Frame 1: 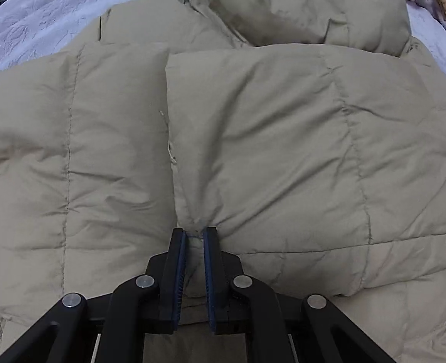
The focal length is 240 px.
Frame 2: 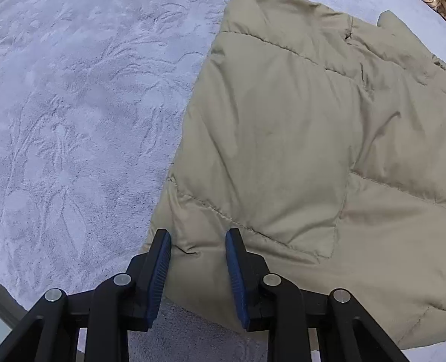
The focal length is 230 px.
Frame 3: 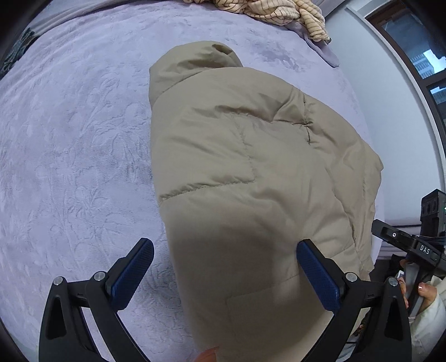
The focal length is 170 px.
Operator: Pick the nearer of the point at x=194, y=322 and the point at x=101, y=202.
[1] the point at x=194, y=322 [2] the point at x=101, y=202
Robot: 1
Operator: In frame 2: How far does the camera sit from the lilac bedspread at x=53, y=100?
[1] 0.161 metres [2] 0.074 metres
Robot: 1
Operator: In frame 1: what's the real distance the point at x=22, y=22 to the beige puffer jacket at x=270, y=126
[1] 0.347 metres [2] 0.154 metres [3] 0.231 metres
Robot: 1
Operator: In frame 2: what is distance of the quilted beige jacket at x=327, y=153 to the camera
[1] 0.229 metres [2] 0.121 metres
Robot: 2
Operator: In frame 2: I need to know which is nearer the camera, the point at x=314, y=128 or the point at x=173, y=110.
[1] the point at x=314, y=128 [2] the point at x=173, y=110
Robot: 1
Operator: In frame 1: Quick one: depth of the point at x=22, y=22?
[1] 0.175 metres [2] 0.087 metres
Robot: 1
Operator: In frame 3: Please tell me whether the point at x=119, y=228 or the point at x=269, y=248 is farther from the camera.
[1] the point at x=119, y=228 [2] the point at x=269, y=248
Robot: 1
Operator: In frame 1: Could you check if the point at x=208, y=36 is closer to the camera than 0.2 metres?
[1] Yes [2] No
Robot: 1
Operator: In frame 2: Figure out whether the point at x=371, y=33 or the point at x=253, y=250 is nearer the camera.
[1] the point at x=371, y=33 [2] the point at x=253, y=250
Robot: 2
